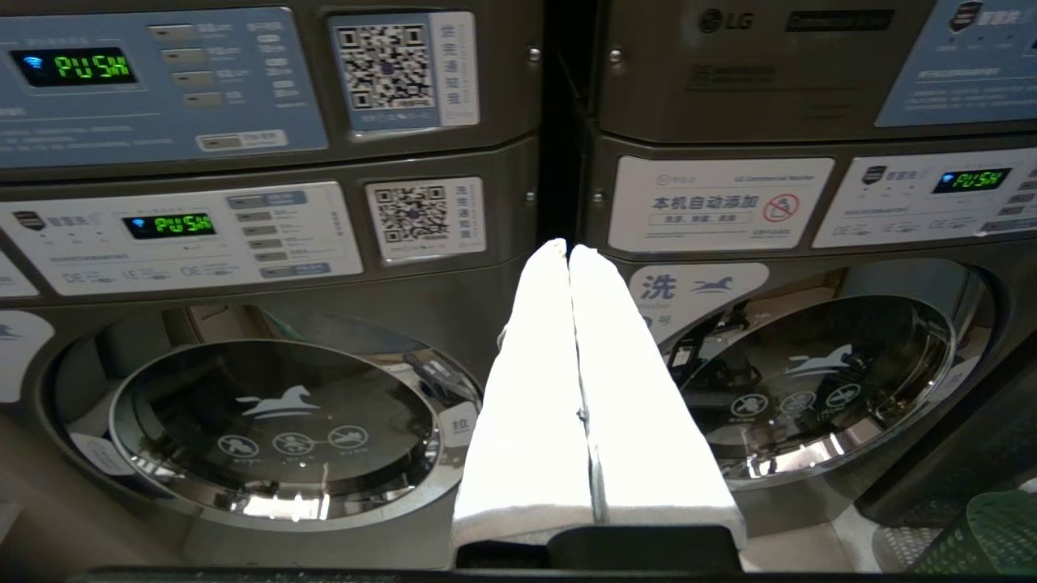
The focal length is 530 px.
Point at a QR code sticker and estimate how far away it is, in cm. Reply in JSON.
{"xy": [383, 49], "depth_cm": 38.9}
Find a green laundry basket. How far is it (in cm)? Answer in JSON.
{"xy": [984, 545], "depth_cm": 92.8}
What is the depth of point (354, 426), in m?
0.755
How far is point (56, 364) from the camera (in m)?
0.602
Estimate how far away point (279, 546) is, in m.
0.998
